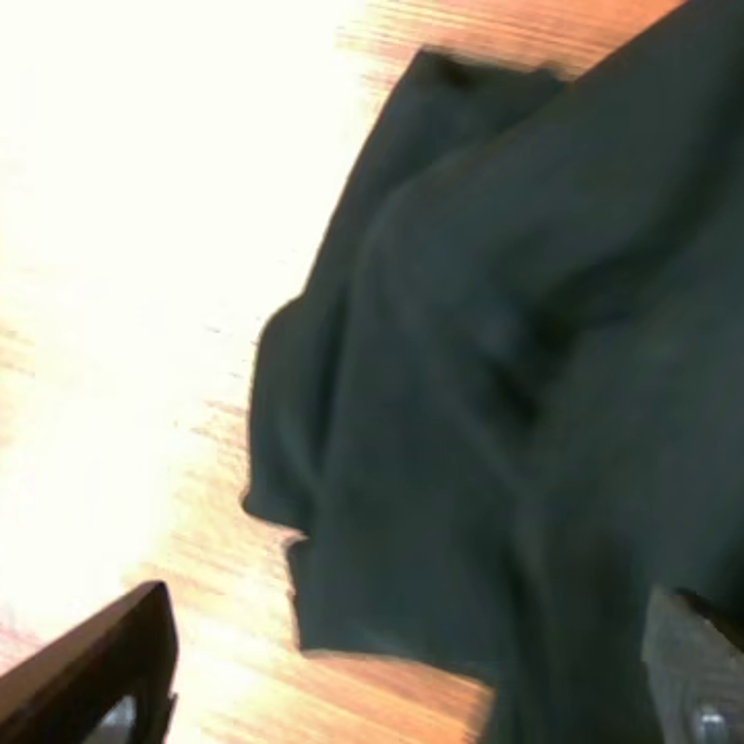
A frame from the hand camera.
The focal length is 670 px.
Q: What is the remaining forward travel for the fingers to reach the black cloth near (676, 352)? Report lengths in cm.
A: About 10.4 cm along the axis.
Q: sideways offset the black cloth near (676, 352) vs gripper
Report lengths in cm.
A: For the black cloth near (676, 352): 7.1 cm to the right.
